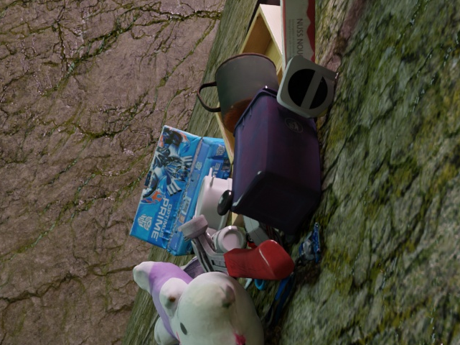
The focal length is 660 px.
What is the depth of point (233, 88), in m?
0.832
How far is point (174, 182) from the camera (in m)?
1.275
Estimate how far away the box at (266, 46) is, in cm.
102.1
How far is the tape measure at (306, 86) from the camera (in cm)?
77.6
